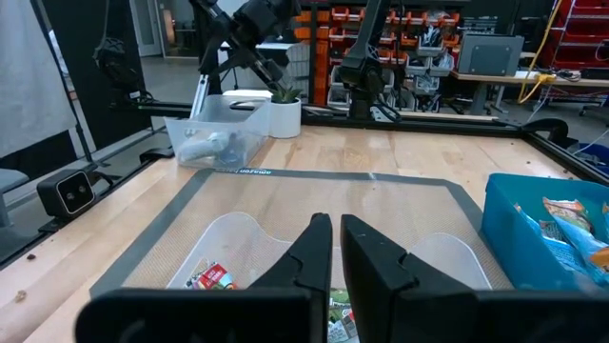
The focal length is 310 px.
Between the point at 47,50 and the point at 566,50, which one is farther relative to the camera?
the point at 566,50

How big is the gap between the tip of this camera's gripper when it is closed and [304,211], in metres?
0.317

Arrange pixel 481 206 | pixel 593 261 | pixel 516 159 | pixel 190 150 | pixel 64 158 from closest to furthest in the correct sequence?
pixel 593 261, pixel 481 206, pixel 190 150, pixel 516 159, pixel 64 158

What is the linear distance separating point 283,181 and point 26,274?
0.320 m

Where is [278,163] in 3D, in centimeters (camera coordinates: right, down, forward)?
(-5.1, -1.7, 55.4)

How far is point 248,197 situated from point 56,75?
8.053 ft

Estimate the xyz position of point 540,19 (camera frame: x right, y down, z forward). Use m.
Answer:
(2.558, -1.672, 3.330)

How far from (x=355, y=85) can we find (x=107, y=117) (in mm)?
2647

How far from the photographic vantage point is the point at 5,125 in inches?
71.92

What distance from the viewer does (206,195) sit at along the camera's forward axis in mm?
447

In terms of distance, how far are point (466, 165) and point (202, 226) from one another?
476mm

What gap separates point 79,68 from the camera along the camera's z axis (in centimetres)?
230.8

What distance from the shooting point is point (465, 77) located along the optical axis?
207.6 centimetres

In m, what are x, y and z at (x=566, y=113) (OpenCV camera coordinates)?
(3.011, -0.680, 3.531)

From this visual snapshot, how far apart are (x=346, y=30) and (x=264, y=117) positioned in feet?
6.679

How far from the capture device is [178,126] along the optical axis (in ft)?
1.635

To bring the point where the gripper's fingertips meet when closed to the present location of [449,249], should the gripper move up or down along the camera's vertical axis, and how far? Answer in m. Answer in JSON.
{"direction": "down", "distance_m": 0.066}

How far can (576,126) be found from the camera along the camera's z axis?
3223mm

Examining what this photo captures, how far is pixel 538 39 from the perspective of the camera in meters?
3.409

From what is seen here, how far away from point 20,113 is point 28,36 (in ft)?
1.619

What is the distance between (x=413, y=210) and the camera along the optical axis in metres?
0.433

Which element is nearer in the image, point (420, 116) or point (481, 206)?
point (481, 206)

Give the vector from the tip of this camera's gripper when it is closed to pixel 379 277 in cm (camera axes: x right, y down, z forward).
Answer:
(0.4, 0.3, -4.5)

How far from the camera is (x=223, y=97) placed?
0.702 meters

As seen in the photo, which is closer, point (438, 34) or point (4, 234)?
point (4, 234)

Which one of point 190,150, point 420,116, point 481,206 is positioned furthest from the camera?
point 420,116

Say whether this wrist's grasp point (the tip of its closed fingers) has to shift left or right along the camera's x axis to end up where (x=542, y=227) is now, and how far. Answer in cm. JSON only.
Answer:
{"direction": "right", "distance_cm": 26.0}
